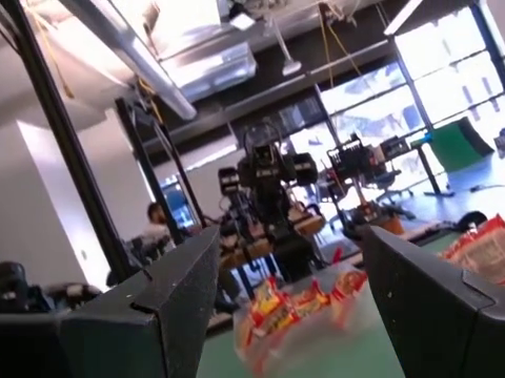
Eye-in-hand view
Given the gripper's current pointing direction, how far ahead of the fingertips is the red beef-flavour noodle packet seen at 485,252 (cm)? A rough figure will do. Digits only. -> 25
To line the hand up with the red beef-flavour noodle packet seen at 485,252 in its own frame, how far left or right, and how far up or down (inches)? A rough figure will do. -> right 9 / down 6
